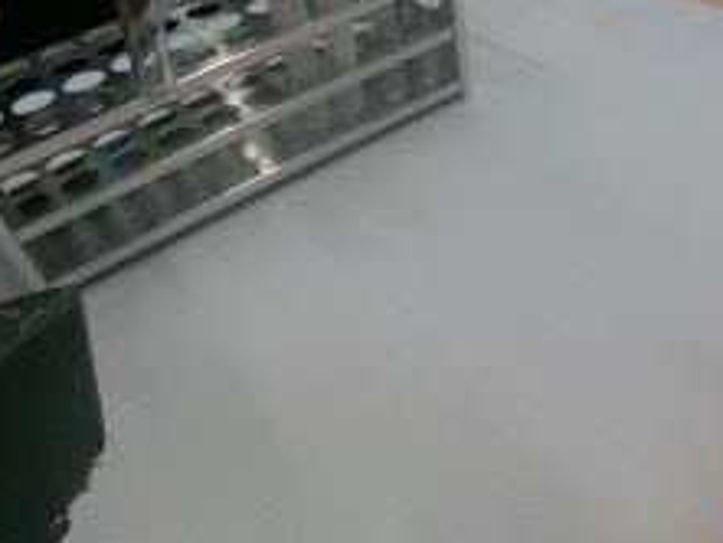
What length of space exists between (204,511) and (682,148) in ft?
0.846

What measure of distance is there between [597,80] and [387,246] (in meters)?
0.162

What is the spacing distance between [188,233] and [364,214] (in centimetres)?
8.8

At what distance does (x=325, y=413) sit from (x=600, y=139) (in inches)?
7.66

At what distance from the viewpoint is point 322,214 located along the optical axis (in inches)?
13.45

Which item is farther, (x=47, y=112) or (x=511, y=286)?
(x=47, y=112)

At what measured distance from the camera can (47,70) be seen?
13.66 inches

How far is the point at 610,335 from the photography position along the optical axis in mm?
251

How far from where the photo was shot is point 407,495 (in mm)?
220

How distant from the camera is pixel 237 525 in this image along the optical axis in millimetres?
225

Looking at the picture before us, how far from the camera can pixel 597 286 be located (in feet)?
0.886

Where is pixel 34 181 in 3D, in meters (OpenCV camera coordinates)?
(-0.147, -0.040, 0.332)

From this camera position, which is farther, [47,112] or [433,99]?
[433,99]

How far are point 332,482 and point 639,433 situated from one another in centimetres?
10.0

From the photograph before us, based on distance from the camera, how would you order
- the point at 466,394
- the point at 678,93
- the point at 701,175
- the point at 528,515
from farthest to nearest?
the point at 678,93, the point at 701,175, the point at 466,394, the point at 528,515

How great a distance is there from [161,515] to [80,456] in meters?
0.168

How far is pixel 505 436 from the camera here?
0.229 metres

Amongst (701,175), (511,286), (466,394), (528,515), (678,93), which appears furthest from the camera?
(678,93)

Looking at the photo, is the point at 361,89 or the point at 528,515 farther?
the point at 361,89

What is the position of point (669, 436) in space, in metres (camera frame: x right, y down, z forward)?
(0.097, 0.052, 0.216)

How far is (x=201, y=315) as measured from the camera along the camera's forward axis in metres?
0.306

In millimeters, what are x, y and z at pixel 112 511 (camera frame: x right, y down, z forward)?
(-84, 81, 239)

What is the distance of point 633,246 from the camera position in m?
0.282
